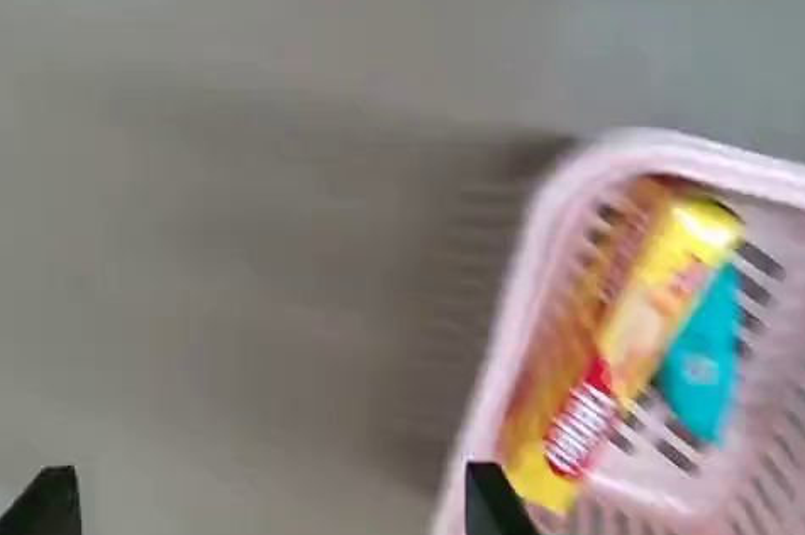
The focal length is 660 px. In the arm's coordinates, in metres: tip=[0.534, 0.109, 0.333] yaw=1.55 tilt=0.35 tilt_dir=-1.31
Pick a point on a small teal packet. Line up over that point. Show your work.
Small teal packet: at (697, 375)
Going straight down, the gripper lands at: (458, 222)
Offset right in the picture: about 0.149 m
Offset up in the picture: about -0.076 m
Picture right, in the arm's axes = (cos(yaw), sin(yaw)) = (cos(1.55), sin(1.55)) = (0.021, 1.000)
Picture up, in the arm's axes = (-sin(yaw), cos(yaw)) = (-1.000, 0.021)
Move = offset right * picture right + offset up * picture up = 0.149 * (0.021, 1.000) + (-0.076) * (-1.000, 0.021) = (0.079, 0.147) m
Goal = tip + move = (0.534, 0.109) + (0.079, 0.147) = (0.613, 0.256) m
Distance to move = sqrt(0.079^2 + 0.147^2) = 0.167 m
Lined up before moving (within 0.02 m)? 0.167 >= 0.02, so no
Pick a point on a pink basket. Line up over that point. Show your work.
Pink basket: at (749, 510)
Going straight down, the gripper lands at: (458, 222)
Offset right in the picture: about 0.190 m
Offset up in the picture: about -0.167 m
Picture right, in the arm's axes = (cos(yaw), sin(yaw)) = (cos(1.55), sin(1.55)) = (0.021, 1.000)
Picture up, in the arm's axes = (-sin(yaw), cos(yaw)) = (-1.000, 0.021)
Move = offset right * picture right + offset up * picture up = 0.190 * (0.021, 1.000) + (-0.167) * (-1.000, 0.021) = (0.171, 0.186) m
Goal = tip + move = (0.534, 0.109) + (0.171, 0.186) = (0.705, 0.295) m
Distance to move = sqrt(0.171^2 + 0.186^2) = 0.253 m
Lined up before moving (within 0.02 m)? 0.253 >= 0.02, so no
